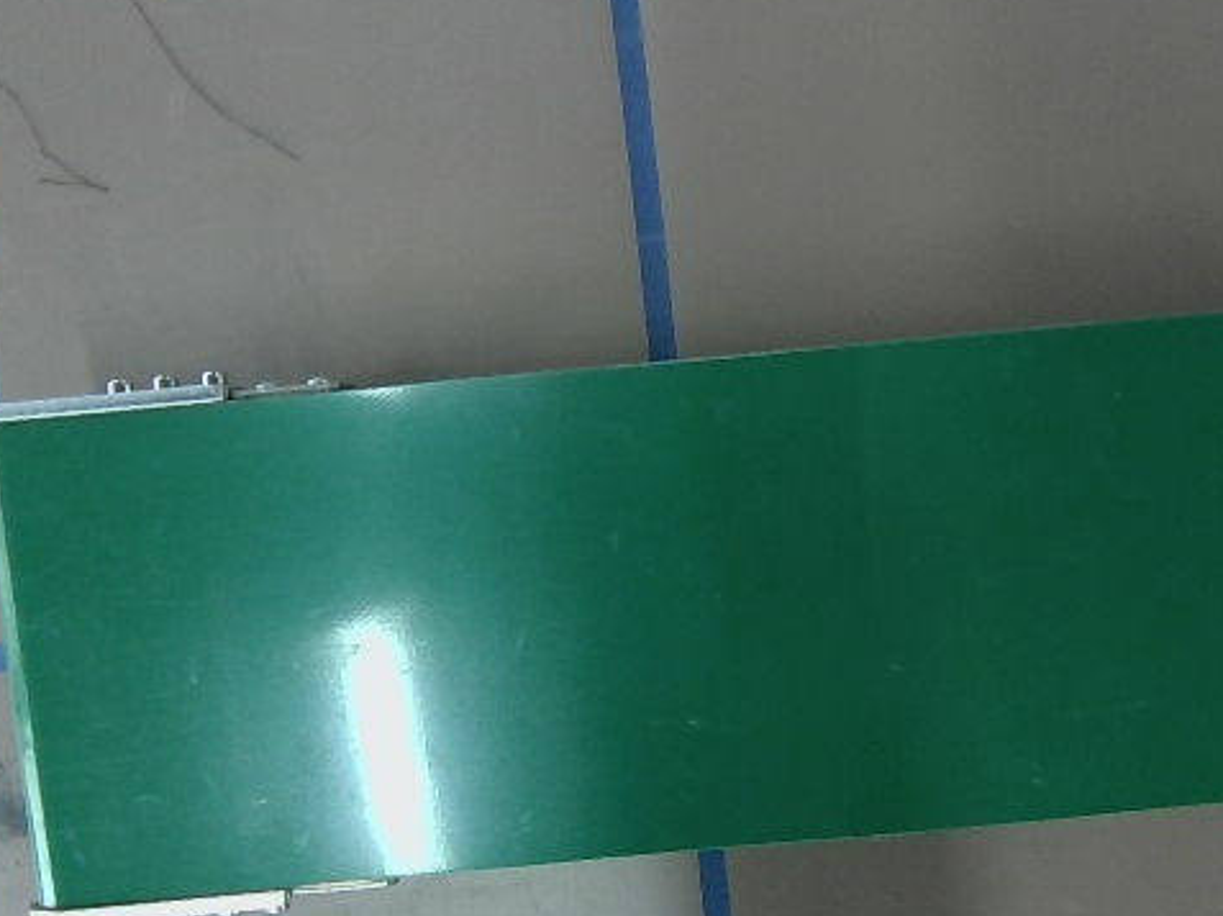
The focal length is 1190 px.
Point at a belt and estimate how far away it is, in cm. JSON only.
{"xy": [734, 650], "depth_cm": 36.7}
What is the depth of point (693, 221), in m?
0.421
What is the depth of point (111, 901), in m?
0.369
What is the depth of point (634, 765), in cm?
36.9
